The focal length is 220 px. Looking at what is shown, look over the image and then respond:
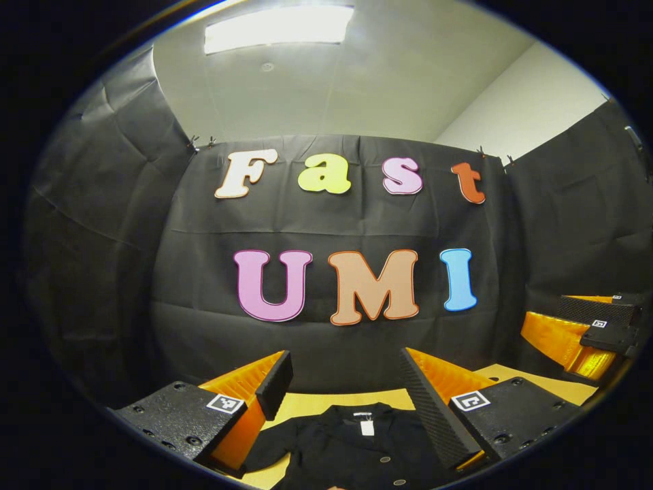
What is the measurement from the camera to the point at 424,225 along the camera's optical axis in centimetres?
77.4

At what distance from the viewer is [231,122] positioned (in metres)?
1.888

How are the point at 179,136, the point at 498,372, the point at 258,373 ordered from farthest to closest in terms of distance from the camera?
the point at 179,136 > the point at 498,372 > the point at 258,373

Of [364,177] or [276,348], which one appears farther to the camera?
[364,177]

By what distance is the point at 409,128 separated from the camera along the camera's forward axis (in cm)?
190.8

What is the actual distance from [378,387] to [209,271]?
81.6cm

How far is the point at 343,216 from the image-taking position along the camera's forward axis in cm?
81.9

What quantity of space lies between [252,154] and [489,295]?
1.291 meters

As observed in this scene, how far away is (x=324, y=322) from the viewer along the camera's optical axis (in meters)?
0.691

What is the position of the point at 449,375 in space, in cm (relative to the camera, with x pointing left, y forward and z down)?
(-6.5, 8.2, 8.1)

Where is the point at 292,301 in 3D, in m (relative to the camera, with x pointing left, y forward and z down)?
(0.118, 0.715, 0.219)

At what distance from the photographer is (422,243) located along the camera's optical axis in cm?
75.5

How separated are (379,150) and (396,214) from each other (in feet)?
1.314

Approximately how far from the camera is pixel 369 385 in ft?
2.038

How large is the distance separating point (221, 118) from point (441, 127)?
241.7 cm

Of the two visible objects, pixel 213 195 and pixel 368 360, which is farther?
pixel 213 195

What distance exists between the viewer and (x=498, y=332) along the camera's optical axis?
611 mm

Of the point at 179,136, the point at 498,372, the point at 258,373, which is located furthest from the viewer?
the point at 179,136

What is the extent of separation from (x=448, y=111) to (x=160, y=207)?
8.174 ft

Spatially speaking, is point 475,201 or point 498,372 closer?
point 498,372

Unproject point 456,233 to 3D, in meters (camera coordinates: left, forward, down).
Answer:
(-0.520, 0.752, -0.053)

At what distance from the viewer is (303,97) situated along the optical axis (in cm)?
163.8

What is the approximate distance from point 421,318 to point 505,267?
45.7cm
